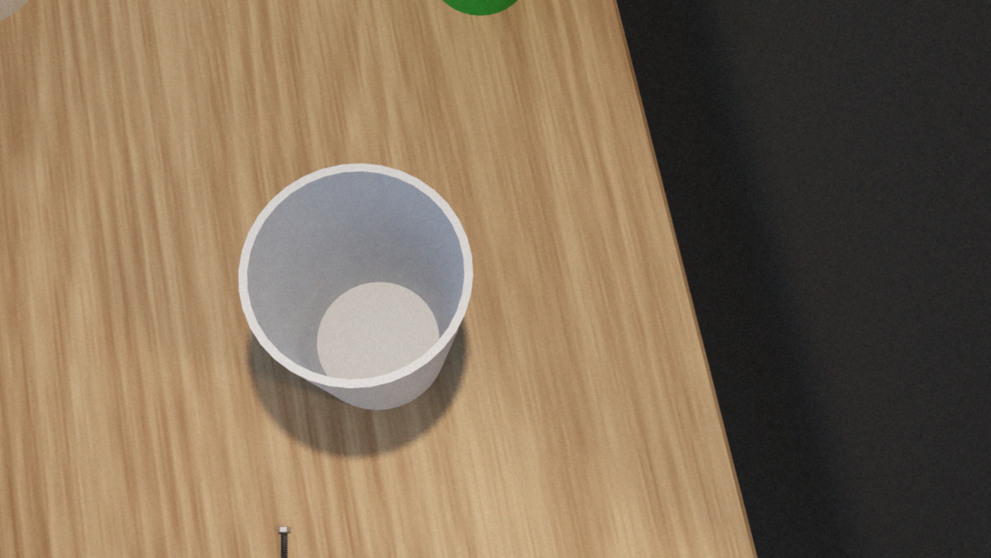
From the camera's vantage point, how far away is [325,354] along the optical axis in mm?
562

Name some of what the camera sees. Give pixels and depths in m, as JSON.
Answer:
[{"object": "cup", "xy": [357, 282], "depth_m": 0.568}]

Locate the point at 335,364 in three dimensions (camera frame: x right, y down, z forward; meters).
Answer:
(-0.067, 0.036, 0.561)

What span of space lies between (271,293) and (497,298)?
0.113 metres

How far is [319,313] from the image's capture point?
1.841 ft

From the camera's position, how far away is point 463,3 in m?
0.602

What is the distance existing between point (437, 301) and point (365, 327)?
3.8cm

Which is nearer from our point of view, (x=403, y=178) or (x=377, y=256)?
(x=403, y=178)

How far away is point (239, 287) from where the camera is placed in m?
0.468

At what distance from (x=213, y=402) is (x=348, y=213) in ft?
0.363

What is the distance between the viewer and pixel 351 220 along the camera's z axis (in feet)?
1.691

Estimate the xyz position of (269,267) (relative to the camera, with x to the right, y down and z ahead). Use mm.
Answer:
(-83, -4, 493)

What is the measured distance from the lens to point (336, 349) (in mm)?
563

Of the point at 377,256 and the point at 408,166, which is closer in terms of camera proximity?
the point at 377,256

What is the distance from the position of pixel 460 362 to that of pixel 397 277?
4.5 centimetres

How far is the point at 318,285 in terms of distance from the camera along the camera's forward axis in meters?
0.545

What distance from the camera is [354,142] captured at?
594 millimetres

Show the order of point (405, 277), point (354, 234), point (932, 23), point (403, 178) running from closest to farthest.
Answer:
point (932, 23), point (403, 178), point (354, 234), point (405, 277)
